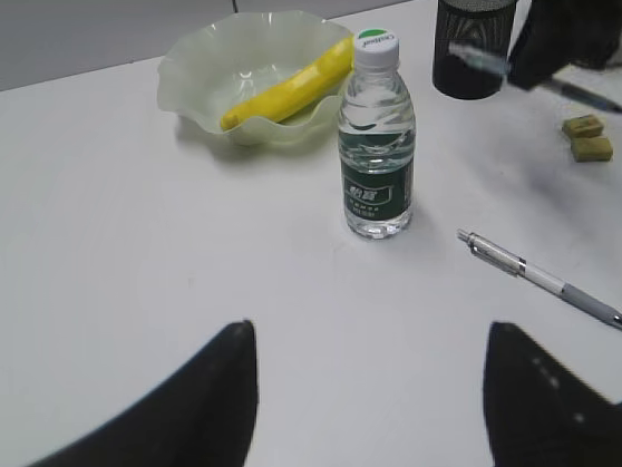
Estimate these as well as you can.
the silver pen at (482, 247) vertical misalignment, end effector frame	Down 0.111m.
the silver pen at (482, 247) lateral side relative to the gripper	Right.
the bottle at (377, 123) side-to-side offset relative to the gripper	Right 0.010m.
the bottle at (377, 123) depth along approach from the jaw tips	0.270m.
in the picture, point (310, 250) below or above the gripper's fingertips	Above.
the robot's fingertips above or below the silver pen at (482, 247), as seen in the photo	Below.
